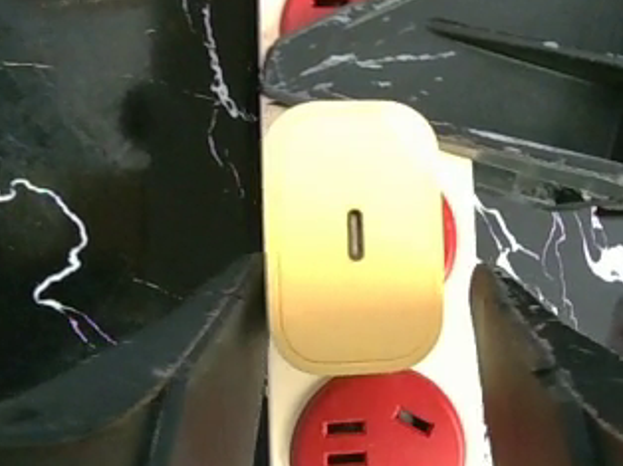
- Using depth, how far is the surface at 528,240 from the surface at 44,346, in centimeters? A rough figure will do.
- 17 centimeters
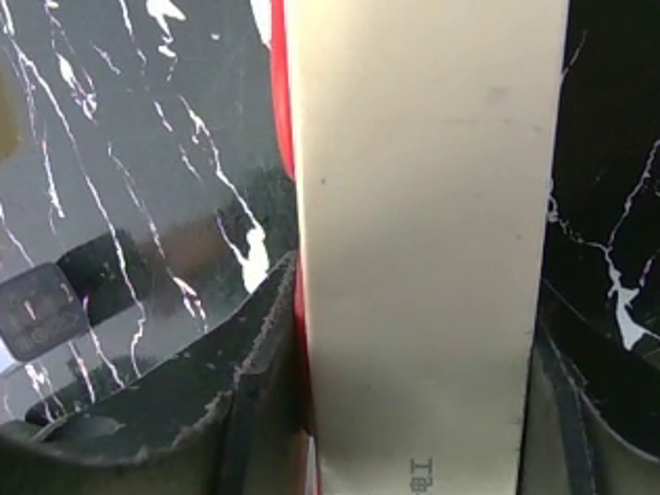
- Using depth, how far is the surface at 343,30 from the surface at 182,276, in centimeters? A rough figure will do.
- 17 centimeters
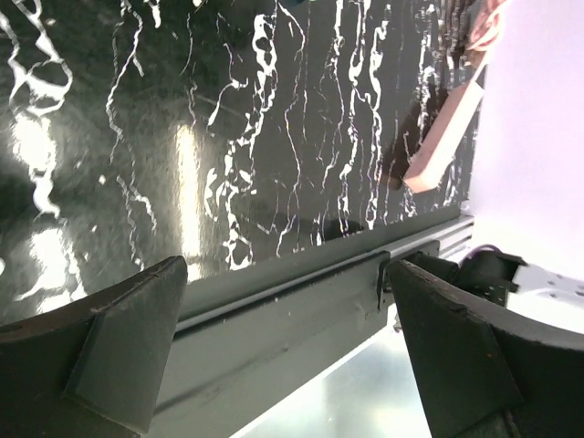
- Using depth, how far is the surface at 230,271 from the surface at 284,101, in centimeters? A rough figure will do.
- 15 centimeters
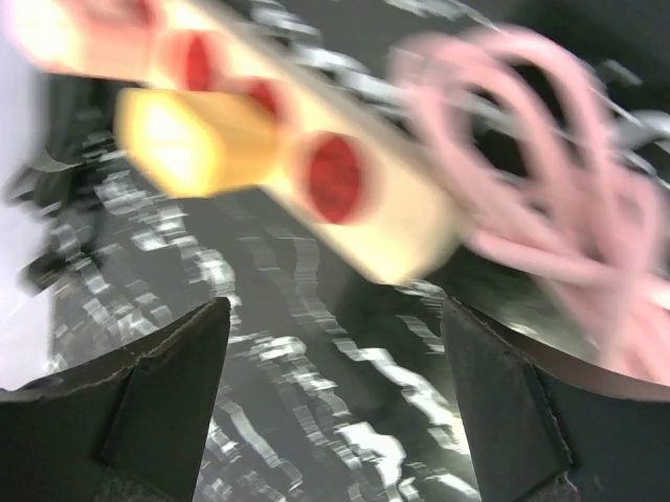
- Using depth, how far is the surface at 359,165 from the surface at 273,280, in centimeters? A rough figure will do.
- 11 centimeters
